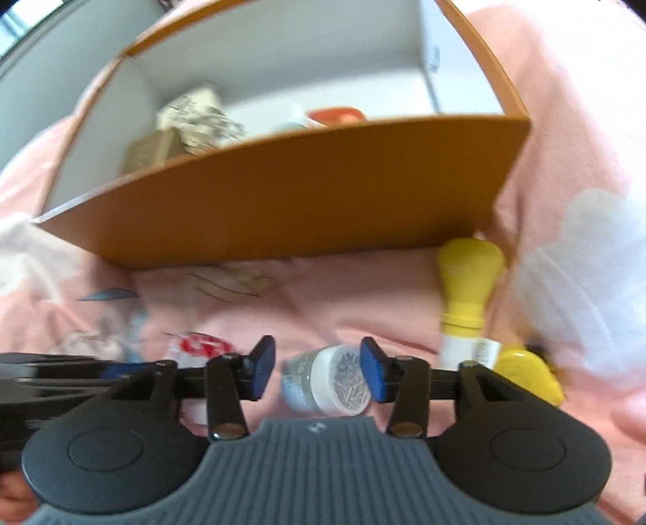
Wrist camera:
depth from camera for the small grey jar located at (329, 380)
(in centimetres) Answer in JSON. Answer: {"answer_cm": 12.4}
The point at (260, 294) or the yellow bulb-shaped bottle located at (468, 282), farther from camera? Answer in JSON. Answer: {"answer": "point at (260, 294)"}
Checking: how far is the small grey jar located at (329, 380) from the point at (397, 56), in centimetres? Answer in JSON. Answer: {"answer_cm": 29.5}
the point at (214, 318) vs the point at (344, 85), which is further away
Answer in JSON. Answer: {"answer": "point at (344, 85)"}
